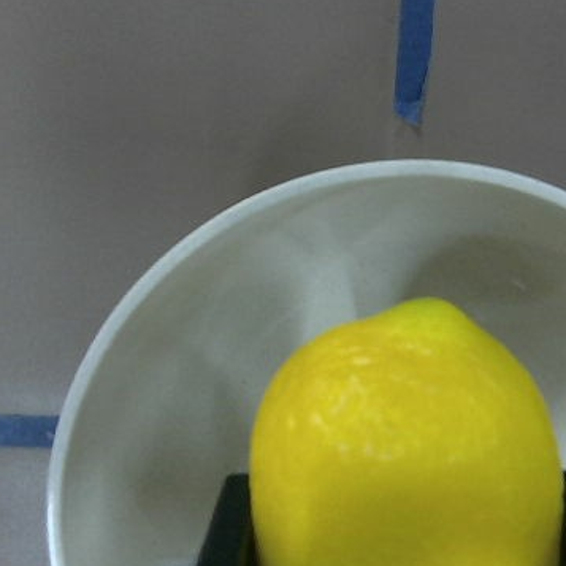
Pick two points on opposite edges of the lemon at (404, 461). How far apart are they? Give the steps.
True size: about 6.3 cm
Opposite edges: (251, 461), (558, 461)
Size in the image = 558 - 251 = 307 px
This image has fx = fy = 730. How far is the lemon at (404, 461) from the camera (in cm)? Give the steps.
Depth = focal length * true size / size in the image = 730 * 6.3 / 307 = 15.0 cm
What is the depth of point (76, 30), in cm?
20.8
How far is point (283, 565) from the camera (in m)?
0.136
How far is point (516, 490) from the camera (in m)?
0.143
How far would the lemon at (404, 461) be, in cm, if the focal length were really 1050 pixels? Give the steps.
Depth = focal length * true size / size in the image = 1050 * 6.3 / 307 = 21.5 cm
